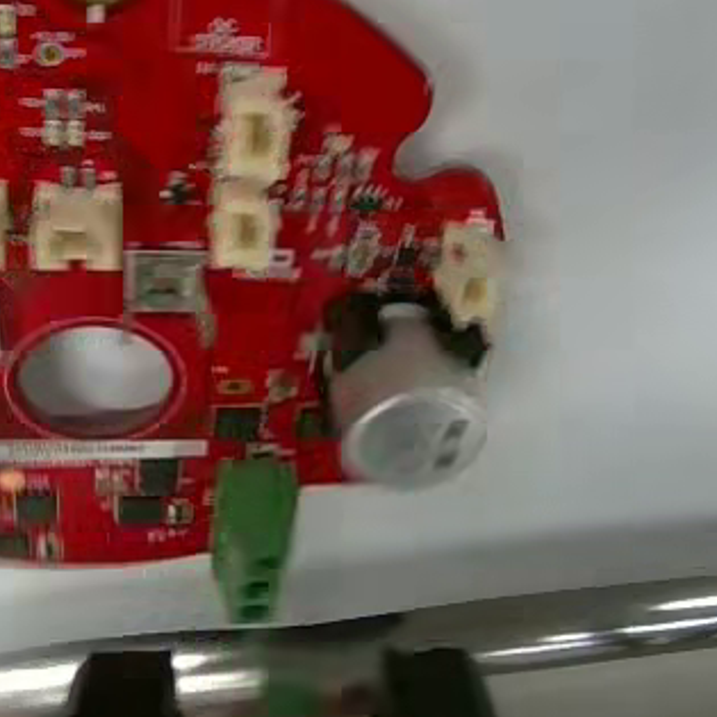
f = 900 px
[request] Looking at the green connector at (253, 513), how wide is it? Reply in plain English.
[reply] Close to 10 mm.
[request] how long the green connector at (253, 513) in real life
Reply in plain English.
[reply] Somewhere around 22 mm.
[request] Find the real distance, not the image one, between the green connector at (253, 513) and the circuit board at (203, 165). Reply in plain English.
[reply] They're about 48 mm apart.
